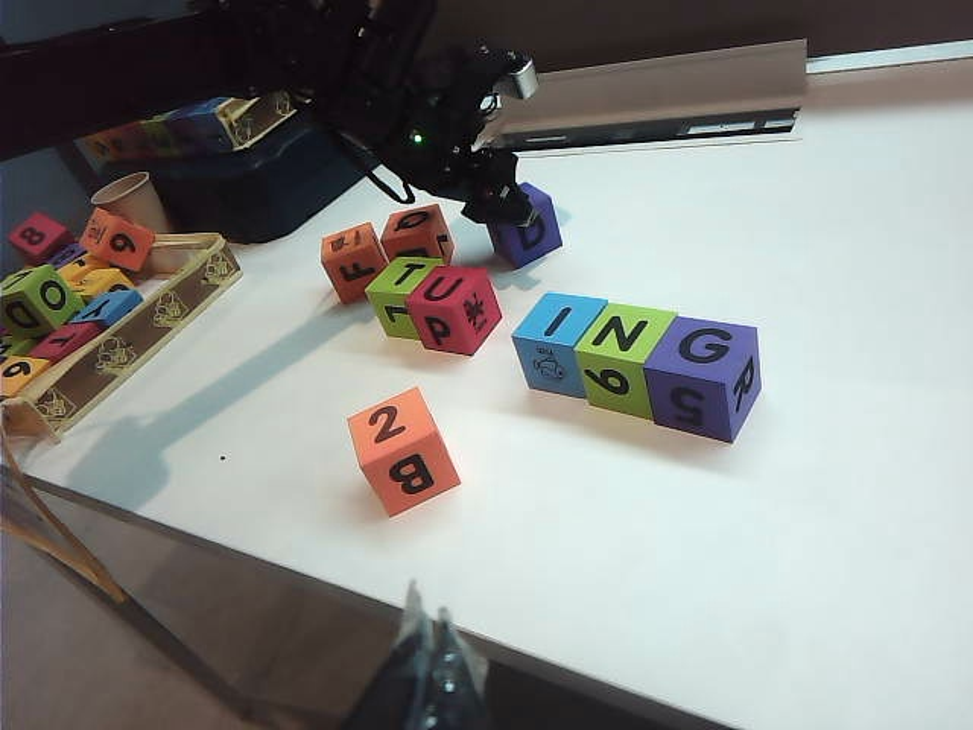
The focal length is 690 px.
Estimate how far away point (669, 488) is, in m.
0.40
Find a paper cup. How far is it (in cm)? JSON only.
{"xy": [129, 196], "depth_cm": 83.9}
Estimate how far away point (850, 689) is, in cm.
29.2
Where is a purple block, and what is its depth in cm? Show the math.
Pixel: (704, 364)
Opposite edges: (690, 431), (715, 323)
Size in pixels = √((715 − 690)² + (431 − 323)²) = 111 px
Real size ≈ 6.6 cm
Distance from the camera = focal length × real size ÷ size in pixels = 690 × 6.6 ÷ 111 = 41.0 cm
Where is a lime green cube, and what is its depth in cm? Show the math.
Pixel: (613, 350)
Opposite edges: (607, 408), (631, 306)
Size in pixels = √((631 − 607)² + (408 − 306)²) = 105 px
Real size ≈ 6.8 cm
Distance from the camera = focal length × real size ÷ size in pixels = 690 × 6.8 ÷ 105 = 44.7 cm
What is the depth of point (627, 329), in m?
0.44
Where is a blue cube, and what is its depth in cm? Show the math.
Pixel: (549, 333)
Opposite edges: (542, 389), (565, 296)
Size in pixels = √((565 − 542)² + (389 − 296)²) = 96 px
Real size ≈ 6.7 cm
Distance from the camera = focal length × real size ÷ size in pixels = 690 × 6.7 ÷ 96 = 48.2 cm
